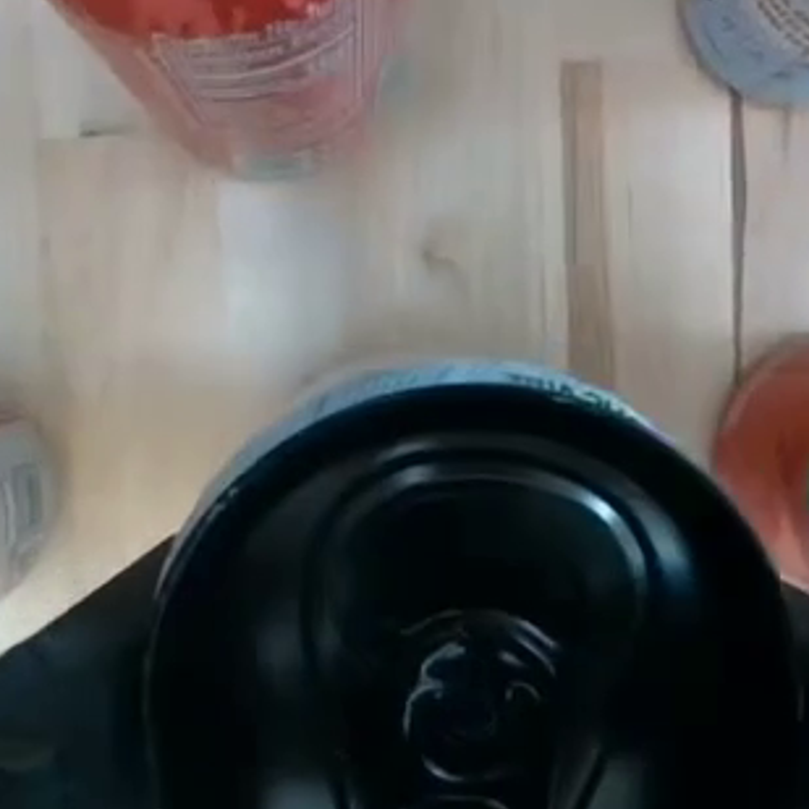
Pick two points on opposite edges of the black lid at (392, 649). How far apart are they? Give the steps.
Real size ≈ 5.6 cm
Endpoints: (153, 649), (786, 649)
Size in pixels = 786 − 153 = 633 px
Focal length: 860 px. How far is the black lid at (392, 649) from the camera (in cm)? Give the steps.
Distance = focal length × real size ÷ size in pixels = 860 × 5.6 ÷ 633 = 7.6 cm
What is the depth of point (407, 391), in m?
0.070
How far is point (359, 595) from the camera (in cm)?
7.4
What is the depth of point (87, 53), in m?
0.211
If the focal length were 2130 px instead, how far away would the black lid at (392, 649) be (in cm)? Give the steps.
Distance = focal length × real size ÷ size in pixels = 2130 × 5.6 ÷ 633 = 18.8 cm
